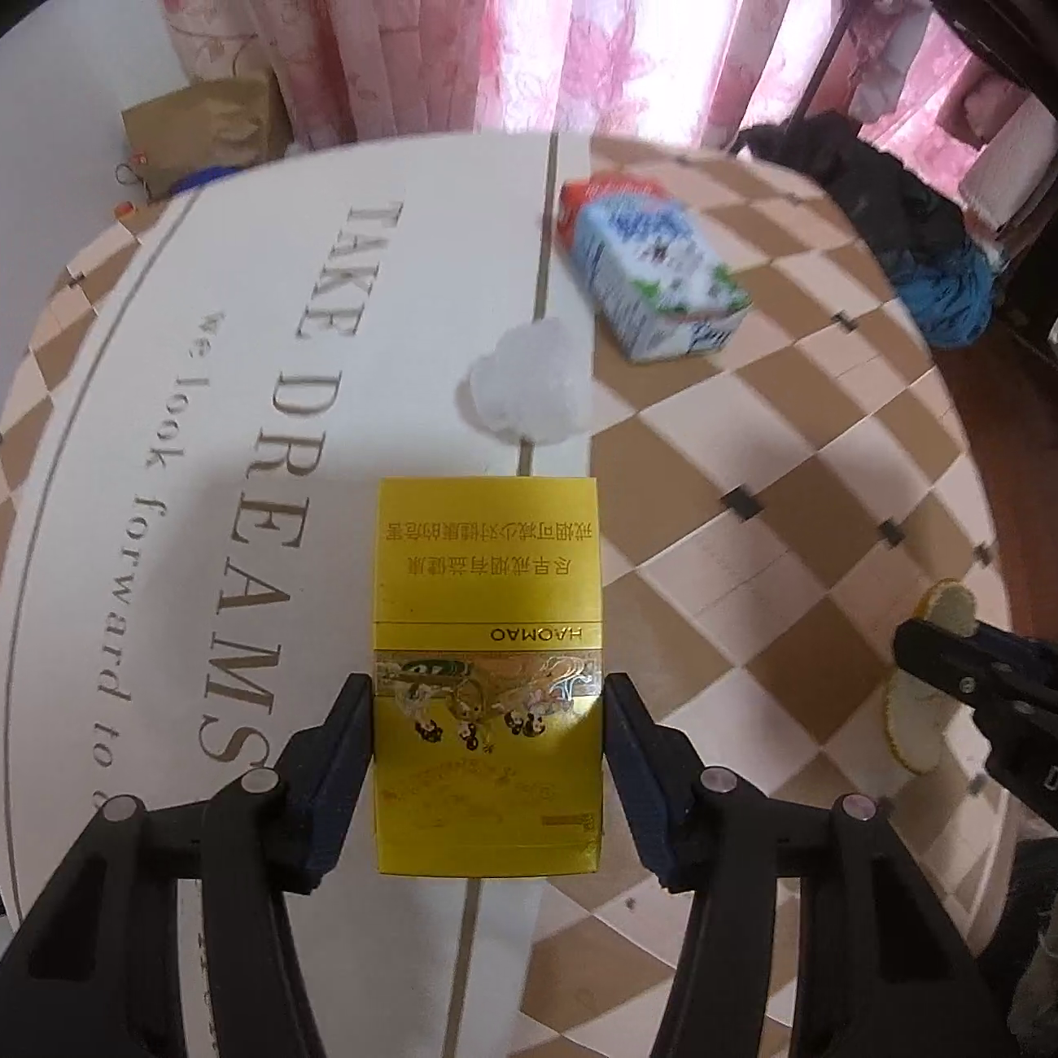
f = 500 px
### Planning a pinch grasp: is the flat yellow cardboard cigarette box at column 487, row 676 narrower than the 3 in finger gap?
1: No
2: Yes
2

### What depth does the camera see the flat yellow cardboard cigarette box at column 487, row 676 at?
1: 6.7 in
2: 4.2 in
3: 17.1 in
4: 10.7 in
2

